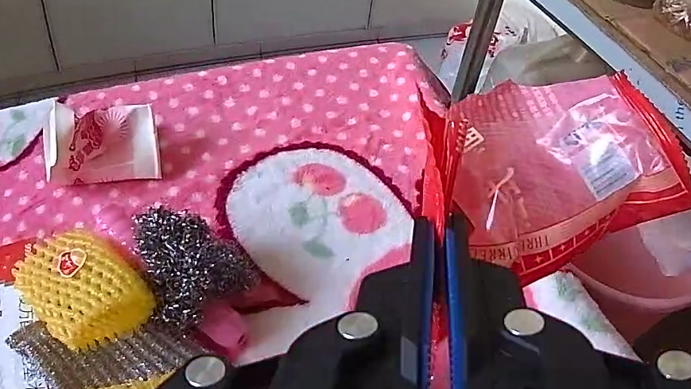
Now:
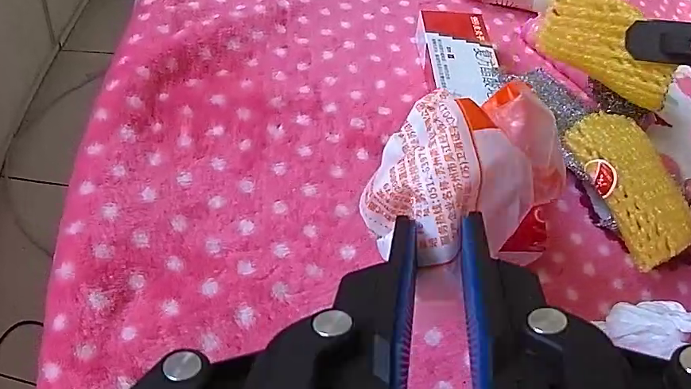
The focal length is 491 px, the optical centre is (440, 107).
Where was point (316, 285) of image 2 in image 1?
out of view
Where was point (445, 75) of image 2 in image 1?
out of view
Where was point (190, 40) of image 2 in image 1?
out of view
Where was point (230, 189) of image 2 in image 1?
out of view
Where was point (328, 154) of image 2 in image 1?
out of view
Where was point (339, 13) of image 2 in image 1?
out of view
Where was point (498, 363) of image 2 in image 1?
on the gripper
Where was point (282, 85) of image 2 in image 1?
out of view
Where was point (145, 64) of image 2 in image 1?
out of view
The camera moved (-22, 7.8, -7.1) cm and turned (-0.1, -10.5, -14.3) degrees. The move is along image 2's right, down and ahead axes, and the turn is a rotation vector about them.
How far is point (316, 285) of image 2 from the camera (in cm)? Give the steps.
Same point in image 1: out of view, so can't triangulate
Depth by eye ≈ 17.9 cm
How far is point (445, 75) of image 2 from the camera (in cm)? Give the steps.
Same point in image 1: out of view, so can't triangulate
Depth by eye ≈ 25.6 cm
